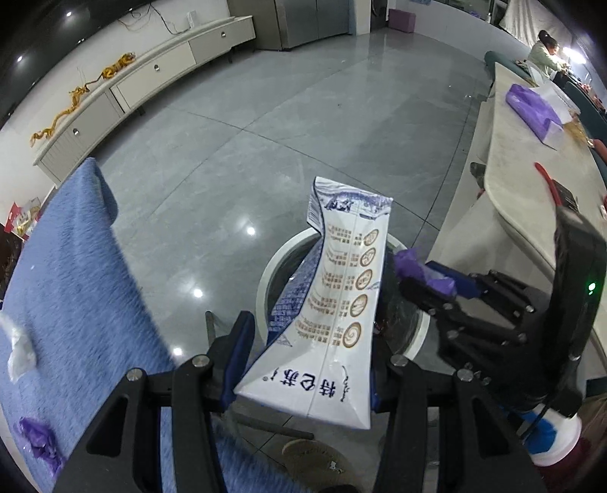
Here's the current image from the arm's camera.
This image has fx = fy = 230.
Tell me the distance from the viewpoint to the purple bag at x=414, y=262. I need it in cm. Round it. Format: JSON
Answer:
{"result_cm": 17}
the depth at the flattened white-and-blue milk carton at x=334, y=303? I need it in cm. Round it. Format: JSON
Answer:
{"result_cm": 10}
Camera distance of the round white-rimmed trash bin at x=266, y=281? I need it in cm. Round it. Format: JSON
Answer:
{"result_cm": 33}
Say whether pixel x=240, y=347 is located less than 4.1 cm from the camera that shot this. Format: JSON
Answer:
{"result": false}
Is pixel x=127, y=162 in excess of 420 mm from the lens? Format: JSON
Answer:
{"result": true}
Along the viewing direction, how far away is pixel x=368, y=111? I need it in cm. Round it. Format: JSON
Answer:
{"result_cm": 88}
